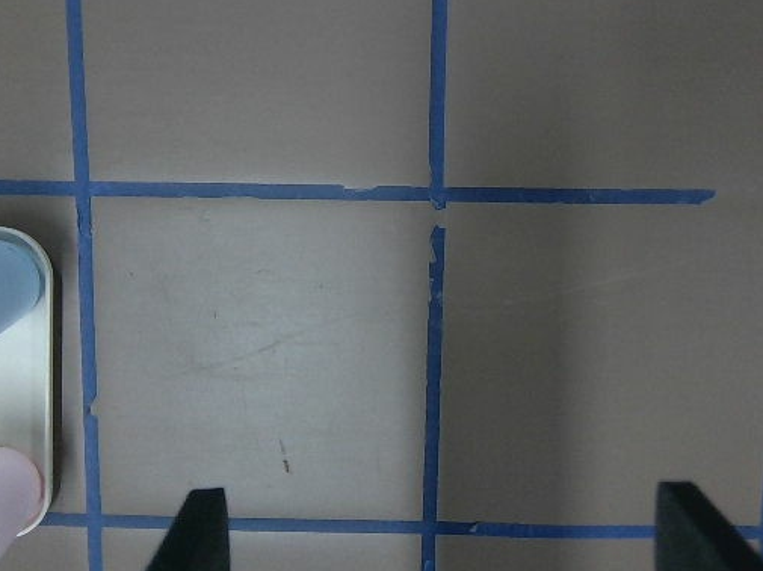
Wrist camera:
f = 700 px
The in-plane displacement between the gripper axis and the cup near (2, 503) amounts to 25.4 cm left and 13.3 cm down.
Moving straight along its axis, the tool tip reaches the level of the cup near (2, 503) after 26.3 cm.
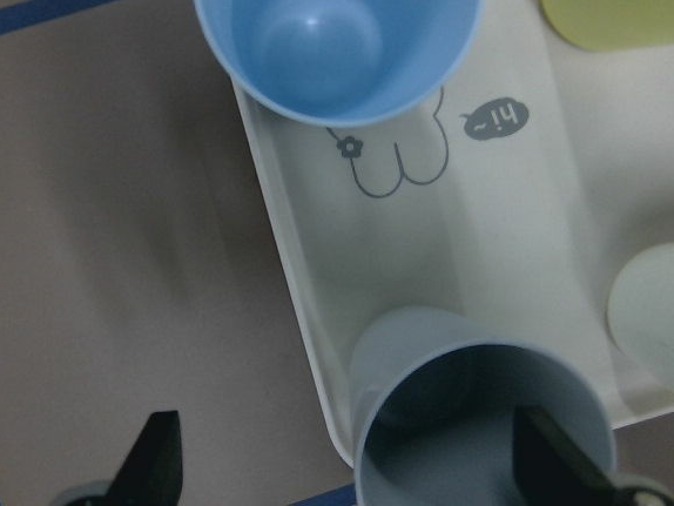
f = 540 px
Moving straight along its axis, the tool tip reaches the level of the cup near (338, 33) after 7.3 cm.
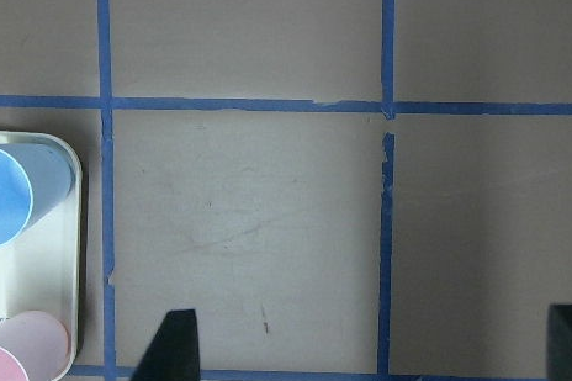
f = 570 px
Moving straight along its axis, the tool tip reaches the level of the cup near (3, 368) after 29.0 cm.
